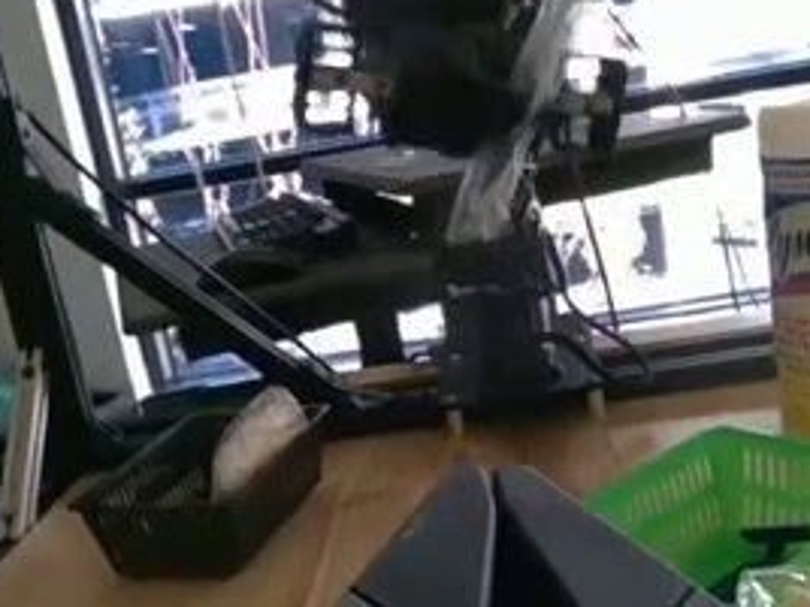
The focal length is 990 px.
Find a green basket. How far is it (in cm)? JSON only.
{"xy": [741, 481], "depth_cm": 50.9}
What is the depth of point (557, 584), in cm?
7.6
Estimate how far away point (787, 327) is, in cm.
58.3
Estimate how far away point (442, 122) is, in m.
0.52
